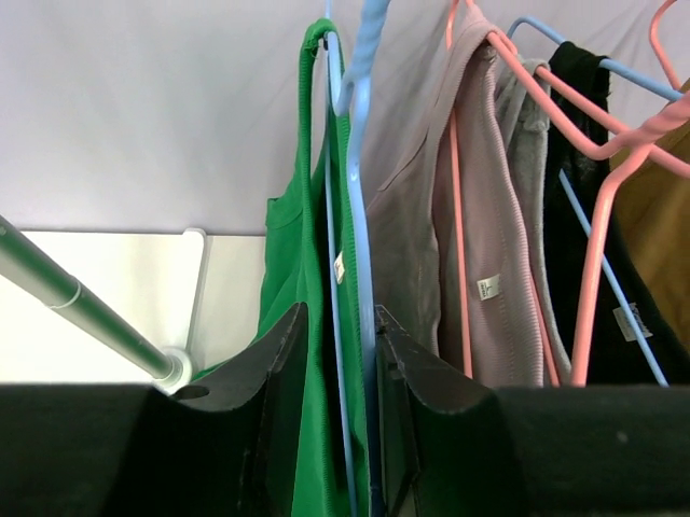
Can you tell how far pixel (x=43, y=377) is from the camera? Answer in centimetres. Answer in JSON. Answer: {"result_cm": 48.0}
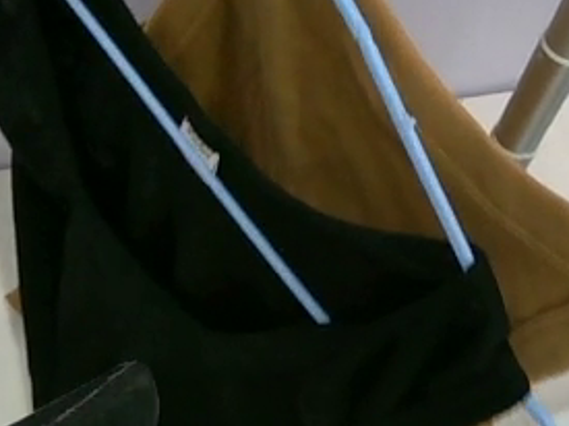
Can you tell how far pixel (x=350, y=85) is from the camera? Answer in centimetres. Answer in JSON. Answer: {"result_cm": 34.4}
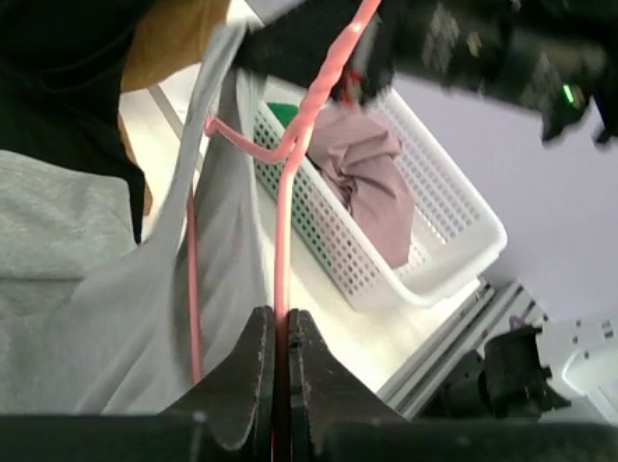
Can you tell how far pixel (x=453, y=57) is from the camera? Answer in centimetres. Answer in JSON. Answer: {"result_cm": 29.5}
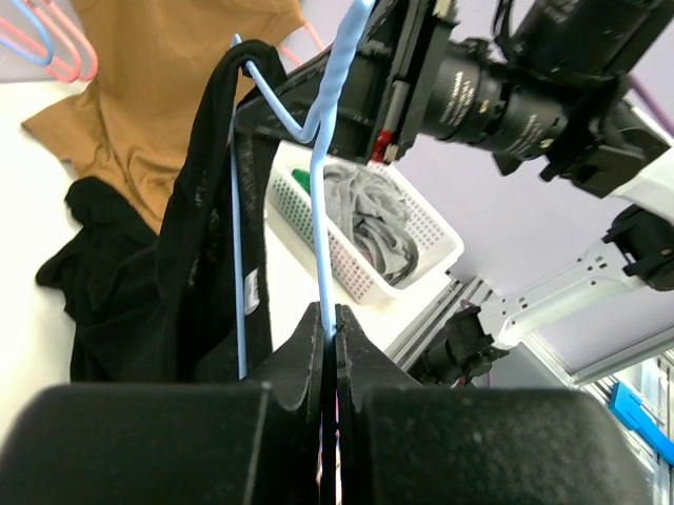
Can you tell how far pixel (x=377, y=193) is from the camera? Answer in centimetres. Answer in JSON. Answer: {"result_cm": 67.8}
